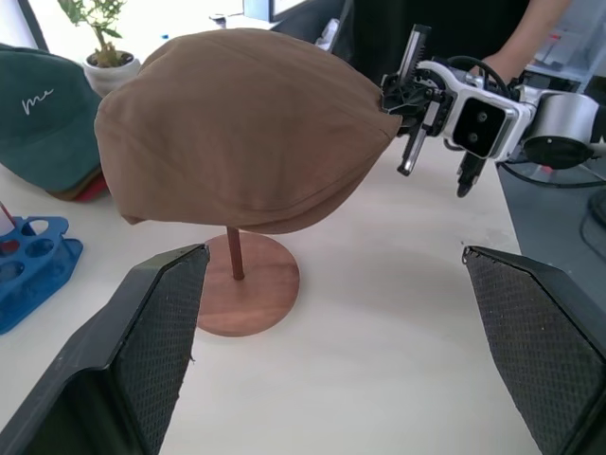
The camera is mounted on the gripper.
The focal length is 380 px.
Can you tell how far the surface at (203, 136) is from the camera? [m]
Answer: 0.239
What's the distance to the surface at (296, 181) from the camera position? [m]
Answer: 0.244
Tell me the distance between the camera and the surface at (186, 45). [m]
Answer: 0.254
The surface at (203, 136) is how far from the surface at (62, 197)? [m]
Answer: 0.398
